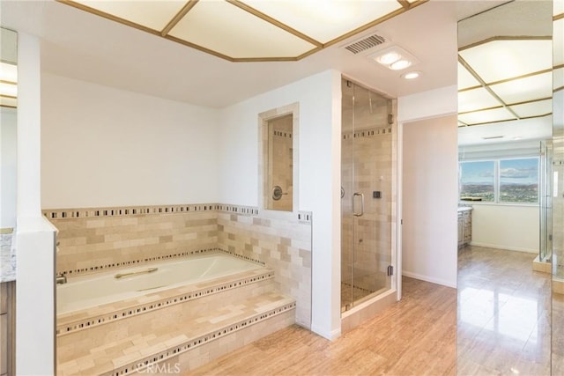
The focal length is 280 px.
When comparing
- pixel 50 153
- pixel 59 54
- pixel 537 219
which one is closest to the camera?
pixel 537 219

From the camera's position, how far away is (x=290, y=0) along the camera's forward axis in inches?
63.2

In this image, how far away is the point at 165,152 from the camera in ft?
11.5

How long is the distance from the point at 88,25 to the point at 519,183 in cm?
305

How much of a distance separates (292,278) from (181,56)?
2289 millimetres

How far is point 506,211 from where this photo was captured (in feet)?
6.61

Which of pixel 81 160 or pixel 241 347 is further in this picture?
pixel 81 160

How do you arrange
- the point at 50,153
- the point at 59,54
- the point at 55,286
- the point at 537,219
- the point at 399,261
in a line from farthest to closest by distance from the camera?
the point at 399,261
the point at 50,153
the point at 59,54
the point at 537,219
the point at 55,286

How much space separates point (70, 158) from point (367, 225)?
3.29m

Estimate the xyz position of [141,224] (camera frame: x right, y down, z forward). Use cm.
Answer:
(-164, 43, 328)

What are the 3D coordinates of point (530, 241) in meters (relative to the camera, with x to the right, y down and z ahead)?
(1.58, 0.34, 1.78)

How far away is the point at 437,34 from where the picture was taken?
1.89m

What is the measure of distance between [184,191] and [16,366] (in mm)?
2443

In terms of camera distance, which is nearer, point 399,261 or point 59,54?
point 59,54

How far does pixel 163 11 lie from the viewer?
5.50 ft

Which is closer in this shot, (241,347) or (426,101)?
(241,347)

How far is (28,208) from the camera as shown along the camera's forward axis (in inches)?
75.6

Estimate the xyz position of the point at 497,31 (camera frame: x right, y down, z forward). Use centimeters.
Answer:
(129, -94, 168)

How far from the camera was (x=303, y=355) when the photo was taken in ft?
7.49

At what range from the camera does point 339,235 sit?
8.57ft

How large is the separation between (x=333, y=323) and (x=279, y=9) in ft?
8.22

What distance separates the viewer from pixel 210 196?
391 cm

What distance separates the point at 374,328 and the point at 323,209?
1.28 metres
